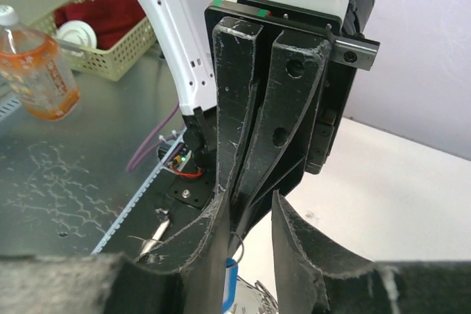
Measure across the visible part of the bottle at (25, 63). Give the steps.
Real size: about 10.3 cm
Opposite edges: (5, 78), (56, 42)
Size in pixels = sqrt((56 - 5)^2 + (78 - 42)^2) = 62 px
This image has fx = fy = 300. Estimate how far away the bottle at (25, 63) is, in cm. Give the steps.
Distance from the camera = focal length * real size / size in pixels = 300 * 10.3 / 62 = 49.8 cm
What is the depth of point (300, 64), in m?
0.12
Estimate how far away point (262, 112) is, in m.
0.14
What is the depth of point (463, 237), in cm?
53.2
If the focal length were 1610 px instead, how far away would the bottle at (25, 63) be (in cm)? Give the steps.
Distance from the camera = focal length * real size / size in pixels = 1610 * 10.3 / 62 = 267.5 cm
